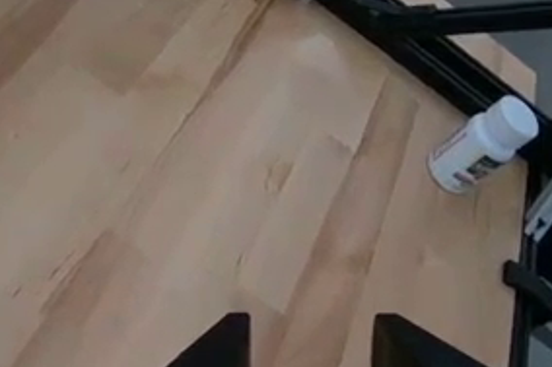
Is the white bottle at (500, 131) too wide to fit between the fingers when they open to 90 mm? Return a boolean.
False
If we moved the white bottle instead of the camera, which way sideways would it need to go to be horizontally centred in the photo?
Left.
